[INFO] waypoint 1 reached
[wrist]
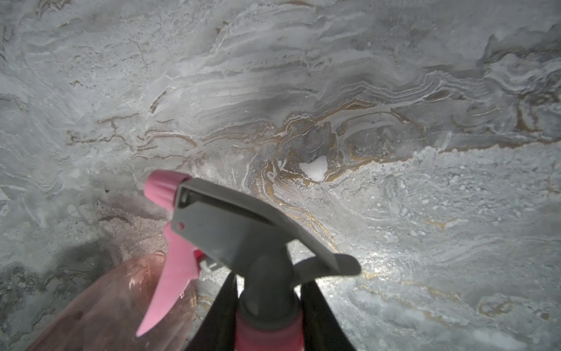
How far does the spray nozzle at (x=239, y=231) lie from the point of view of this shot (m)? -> Its depth is about 0.08 m.
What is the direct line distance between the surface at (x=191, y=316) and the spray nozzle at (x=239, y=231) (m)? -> Best guess: 0.17 m.
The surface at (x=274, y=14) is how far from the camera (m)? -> About 0.15 m from the camera.
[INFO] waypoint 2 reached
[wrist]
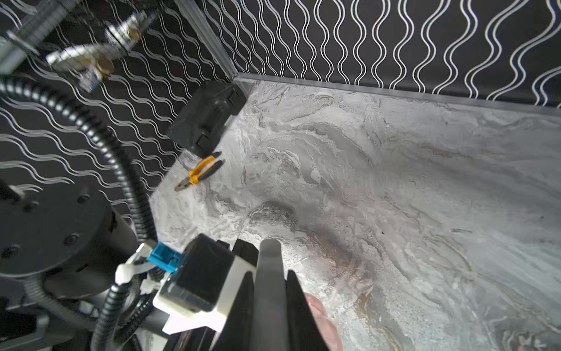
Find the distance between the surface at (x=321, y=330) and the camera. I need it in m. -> 0.27 m, roughly.
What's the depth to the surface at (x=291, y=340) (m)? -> Approximately 0.06 m.
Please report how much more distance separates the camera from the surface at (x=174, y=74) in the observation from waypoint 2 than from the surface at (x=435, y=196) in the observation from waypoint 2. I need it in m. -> Around 0.33 m, I think.
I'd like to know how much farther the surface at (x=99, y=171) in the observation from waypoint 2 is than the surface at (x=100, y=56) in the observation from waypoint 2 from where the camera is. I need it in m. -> By about 0.17 m.
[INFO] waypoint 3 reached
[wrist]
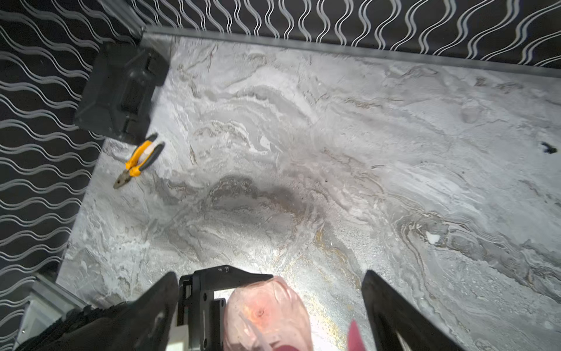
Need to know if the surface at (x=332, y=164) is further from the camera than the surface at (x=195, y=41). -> no
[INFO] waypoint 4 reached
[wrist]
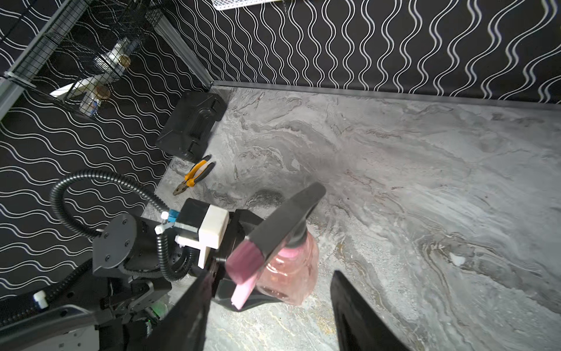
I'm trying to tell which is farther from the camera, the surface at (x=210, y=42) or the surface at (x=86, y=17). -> The surface at (x=210, y=42).
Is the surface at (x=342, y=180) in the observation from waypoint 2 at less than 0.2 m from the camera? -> no
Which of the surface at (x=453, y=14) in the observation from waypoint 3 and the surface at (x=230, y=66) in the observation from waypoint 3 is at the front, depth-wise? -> The surface at (x=453, y=14) in the observation from waypoint 3 is closer.
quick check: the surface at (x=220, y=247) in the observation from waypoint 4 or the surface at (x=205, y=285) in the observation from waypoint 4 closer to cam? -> Closer: the surface at (x=205, y=285) in the observation from waypoint 4
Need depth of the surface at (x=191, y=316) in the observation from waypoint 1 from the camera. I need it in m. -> About 0.19 m from the camera.
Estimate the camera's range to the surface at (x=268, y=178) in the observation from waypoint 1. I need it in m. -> 0.16 m, roughly.
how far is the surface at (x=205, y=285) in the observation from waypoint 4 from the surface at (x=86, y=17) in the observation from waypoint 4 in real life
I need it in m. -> Looks like 0.74 m.
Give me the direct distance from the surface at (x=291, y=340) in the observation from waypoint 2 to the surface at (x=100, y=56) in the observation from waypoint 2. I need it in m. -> Just about 0.56 m.
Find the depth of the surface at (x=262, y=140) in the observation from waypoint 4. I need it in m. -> Roughly 0.60 m.
